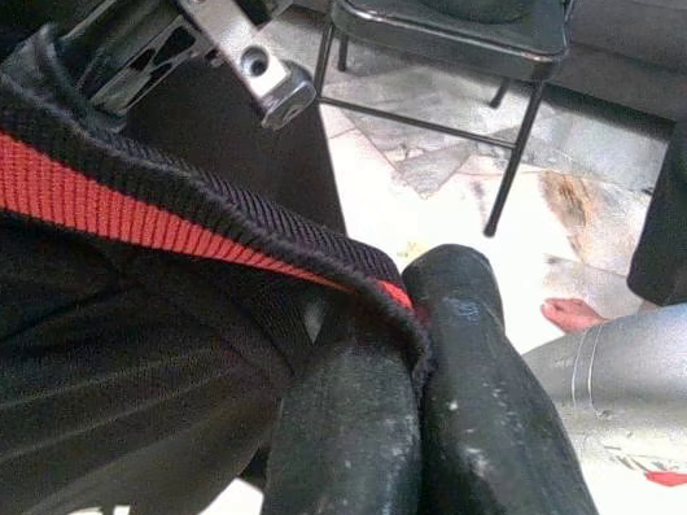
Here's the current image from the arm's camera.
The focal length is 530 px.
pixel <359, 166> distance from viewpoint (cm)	116.0
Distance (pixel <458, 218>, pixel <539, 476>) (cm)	107.1
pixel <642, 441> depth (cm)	29.5
